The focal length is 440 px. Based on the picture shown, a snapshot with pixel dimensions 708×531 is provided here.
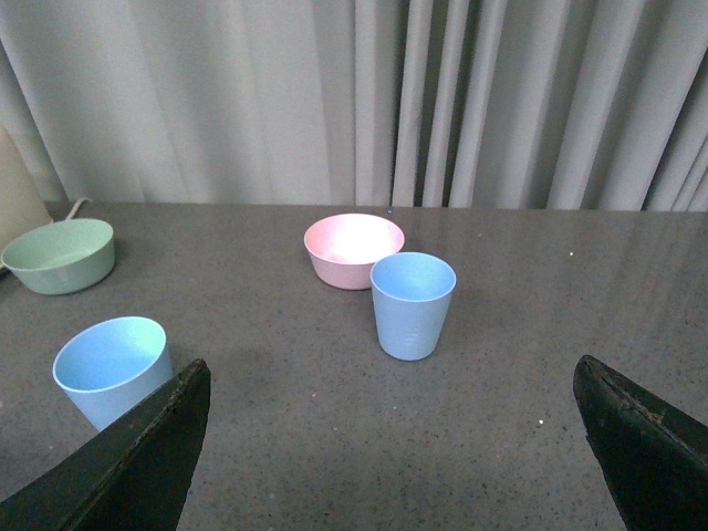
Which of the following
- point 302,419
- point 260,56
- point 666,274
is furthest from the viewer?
point 260,56

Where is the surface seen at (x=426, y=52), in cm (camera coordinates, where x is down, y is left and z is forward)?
(-27.8, -9.2, 55.9)

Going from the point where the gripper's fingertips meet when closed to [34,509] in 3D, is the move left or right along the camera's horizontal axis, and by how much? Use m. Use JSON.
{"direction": "left", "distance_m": 0.051}

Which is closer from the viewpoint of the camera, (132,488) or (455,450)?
(132,488)

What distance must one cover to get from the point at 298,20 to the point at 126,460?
59.4 centimetres

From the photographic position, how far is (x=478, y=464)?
328 millimetres

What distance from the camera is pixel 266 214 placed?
26.81 inches

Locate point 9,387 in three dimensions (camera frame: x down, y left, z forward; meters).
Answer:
(0.106, 0.311, 0.394)

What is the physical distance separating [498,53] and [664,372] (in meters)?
0.421

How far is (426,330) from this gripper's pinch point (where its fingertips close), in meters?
0.298

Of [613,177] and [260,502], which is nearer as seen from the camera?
[260,502]

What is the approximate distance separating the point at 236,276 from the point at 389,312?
0.771ft

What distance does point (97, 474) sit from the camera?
0.212 feet

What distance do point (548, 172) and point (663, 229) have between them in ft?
0.597

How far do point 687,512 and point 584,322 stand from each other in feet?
1.435

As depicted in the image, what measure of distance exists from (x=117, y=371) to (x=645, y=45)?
27.93 inches

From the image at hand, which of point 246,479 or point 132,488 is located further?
point 246,479

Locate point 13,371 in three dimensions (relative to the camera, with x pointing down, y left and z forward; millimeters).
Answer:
(94, 320, 410)

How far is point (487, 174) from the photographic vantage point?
0.678 m

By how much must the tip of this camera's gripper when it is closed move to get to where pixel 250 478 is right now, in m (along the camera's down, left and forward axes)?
(0.130, 0.084, 0.220)

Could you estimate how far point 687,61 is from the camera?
54.1 centimetres

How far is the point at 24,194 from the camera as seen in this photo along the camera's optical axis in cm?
57.7

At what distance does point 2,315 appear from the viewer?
0.478 metres

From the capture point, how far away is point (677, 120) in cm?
60.1

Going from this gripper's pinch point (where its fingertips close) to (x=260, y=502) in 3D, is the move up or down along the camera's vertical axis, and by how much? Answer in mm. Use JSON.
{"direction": "down", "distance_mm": 140}

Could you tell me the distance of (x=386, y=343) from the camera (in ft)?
1.364

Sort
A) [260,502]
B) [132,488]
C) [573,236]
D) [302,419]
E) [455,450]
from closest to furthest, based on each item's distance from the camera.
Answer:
[132,488]
[260,502]
[455,450]
[302,419]
[573,236]
